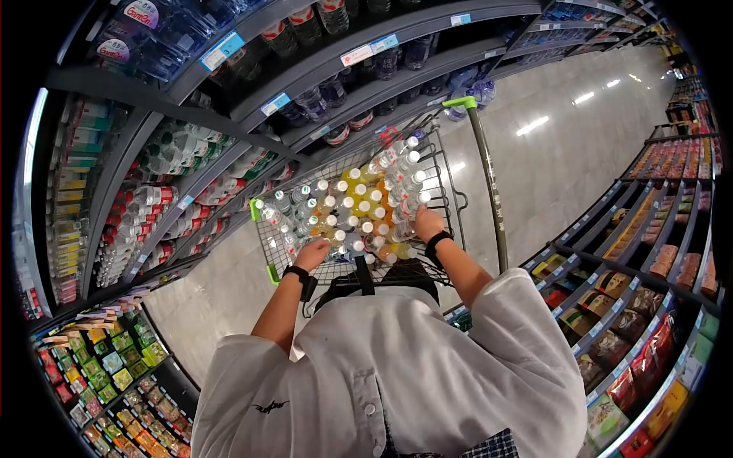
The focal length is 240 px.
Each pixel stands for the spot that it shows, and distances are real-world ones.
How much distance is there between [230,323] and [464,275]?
85.70 inches

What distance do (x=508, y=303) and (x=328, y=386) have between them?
0.29 m

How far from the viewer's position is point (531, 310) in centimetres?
27.3

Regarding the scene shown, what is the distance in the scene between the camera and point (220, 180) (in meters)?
0.88

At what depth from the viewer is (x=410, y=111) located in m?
1.33

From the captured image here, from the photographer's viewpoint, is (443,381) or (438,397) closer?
(438,397)

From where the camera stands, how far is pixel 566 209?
5.102 ft

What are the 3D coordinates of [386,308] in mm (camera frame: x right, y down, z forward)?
(25, 142, 403)

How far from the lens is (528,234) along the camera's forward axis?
154.5 cm

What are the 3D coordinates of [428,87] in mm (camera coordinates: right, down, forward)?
(336, -850, 1208)

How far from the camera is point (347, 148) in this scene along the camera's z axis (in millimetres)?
1371

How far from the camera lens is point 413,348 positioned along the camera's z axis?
0.866ft

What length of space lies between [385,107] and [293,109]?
71.6 centimetres

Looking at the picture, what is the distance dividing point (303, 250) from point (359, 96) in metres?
0.67

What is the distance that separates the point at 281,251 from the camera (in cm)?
98.3

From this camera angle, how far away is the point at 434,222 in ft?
2.01

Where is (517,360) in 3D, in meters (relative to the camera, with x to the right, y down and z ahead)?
(0.164, 0.149, 0.197)

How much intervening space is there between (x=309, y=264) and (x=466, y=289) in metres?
0.37

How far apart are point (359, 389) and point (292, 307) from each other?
0.31 metres
